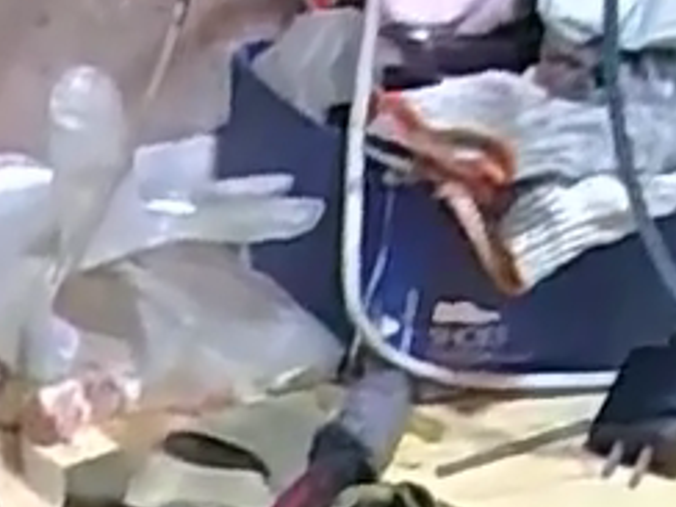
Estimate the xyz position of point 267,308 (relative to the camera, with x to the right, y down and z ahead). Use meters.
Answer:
(-0.030, 0.024, 0.721)

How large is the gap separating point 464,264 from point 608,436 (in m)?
0.095

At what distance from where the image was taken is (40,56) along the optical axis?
0.808 metres

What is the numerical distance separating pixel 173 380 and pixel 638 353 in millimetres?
199

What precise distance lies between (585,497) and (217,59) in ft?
0.972

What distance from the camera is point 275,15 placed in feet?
2.705

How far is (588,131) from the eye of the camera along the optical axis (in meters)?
0.685

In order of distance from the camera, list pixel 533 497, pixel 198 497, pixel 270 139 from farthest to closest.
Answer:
pixel 270 139
pixel 533 497
pixel 198 497

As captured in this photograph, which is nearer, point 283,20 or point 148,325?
point 148,325

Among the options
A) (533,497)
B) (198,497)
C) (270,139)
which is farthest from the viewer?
(270,139)

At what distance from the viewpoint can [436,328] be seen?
705mm

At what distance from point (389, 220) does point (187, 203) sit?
0.091m

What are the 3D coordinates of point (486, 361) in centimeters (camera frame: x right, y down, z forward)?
(6.4, 4.7, 72.0)

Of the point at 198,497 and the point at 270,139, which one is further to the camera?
the point at 270,139

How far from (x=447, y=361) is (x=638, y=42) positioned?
16.1cm

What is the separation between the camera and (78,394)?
2.258 feet

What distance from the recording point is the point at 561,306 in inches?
27.86

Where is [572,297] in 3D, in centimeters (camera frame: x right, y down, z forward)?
(9.9, 1.9, 70.5)

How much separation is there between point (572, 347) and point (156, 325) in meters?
0.183

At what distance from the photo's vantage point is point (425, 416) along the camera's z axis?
0.713 m

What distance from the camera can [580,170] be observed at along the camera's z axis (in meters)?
0.672

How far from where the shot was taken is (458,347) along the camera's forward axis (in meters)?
0.712

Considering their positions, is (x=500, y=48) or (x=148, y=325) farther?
(x=500, y=48)
